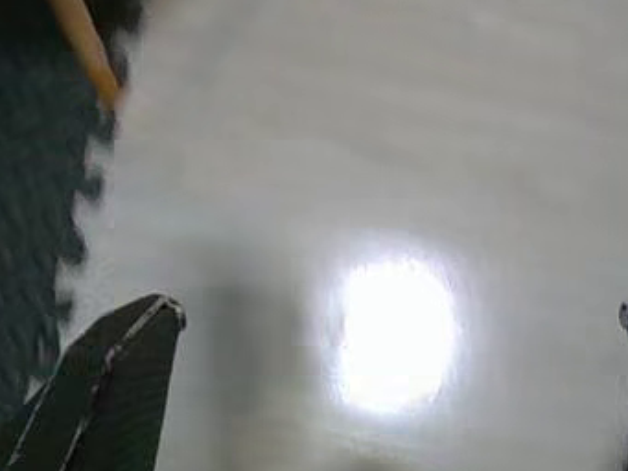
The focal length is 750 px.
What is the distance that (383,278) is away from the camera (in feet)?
2.261

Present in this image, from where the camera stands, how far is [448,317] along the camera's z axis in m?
0.684

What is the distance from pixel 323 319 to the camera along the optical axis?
0.689 metres

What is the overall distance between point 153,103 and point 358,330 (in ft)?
0.930

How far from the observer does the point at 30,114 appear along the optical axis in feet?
2.236

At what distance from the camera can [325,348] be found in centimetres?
68.7

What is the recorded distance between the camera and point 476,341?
26.82 inches

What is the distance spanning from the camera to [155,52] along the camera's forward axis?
2.342 ft

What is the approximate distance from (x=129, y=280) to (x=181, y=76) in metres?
0.196

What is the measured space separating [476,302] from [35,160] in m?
0.415

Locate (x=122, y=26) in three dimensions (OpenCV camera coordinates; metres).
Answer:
(-0.180, -0.197, 0.716)

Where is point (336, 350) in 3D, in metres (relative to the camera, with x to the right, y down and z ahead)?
(0.020, 0.105, 0.687)

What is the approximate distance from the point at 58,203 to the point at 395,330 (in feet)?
1.059

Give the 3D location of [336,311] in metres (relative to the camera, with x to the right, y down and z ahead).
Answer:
(0.020, 0.070, 0.689)

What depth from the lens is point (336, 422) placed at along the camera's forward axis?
0.682 metres

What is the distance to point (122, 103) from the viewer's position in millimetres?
713

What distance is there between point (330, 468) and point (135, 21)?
45.3 centimetres
